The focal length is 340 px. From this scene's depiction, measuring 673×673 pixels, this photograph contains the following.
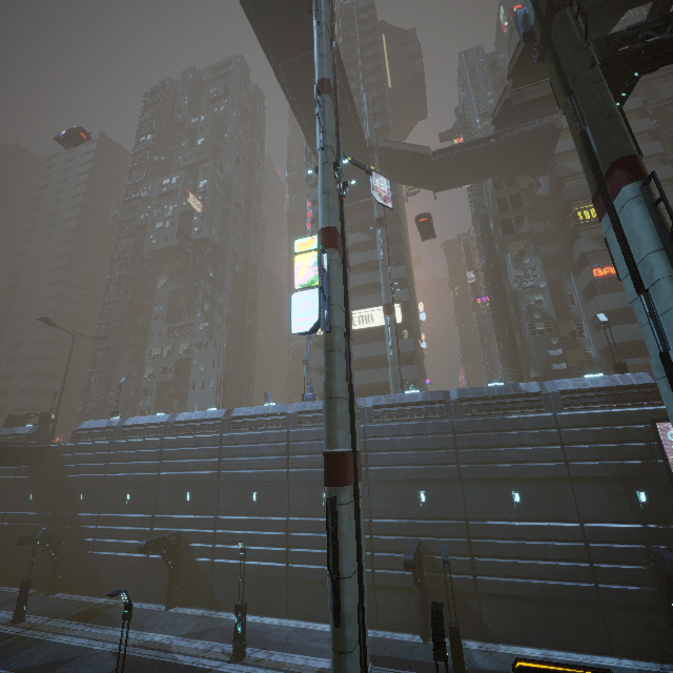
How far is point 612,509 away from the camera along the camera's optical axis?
18516 mm

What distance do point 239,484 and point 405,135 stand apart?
62.4 metres

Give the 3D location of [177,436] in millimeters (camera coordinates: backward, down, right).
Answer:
(-29250, 8729, -13848)

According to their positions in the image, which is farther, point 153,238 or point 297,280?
point 153,238

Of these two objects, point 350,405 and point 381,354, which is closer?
point 350,405

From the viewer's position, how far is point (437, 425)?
2244 centimetres

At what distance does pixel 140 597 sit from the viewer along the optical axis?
2572cm

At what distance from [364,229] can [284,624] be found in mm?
40429

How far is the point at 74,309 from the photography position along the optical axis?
66125mm

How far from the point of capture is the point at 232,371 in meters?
53.0

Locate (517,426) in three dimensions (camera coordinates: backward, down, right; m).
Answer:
(-20.95, 5.60, 11.30)

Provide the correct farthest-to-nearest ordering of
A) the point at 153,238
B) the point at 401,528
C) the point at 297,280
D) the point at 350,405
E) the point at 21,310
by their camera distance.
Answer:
the point at 21,310 → the point at 153,238 → the point at 401,528 → the point at 297,280 → the point at 350,405

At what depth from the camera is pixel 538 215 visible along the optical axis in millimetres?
37312

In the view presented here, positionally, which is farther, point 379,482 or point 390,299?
point 390,299

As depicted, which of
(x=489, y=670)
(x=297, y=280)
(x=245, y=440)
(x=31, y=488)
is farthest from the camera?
(x=31, y=488)

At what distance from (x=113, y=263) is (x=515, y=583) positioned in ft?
221

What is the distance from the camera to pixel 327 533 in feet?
32.6

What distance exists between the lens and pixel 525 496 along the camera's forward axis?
19938 mm

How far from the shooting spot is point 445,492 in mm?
21328

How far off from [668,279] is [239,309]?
52991mm

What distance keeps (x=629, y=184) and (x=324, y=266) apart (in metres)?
10.6

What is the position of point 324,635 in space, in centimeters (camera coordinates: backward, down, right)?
(-1983, 1763, -71)

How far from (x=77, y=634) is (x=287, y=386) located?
165 feet
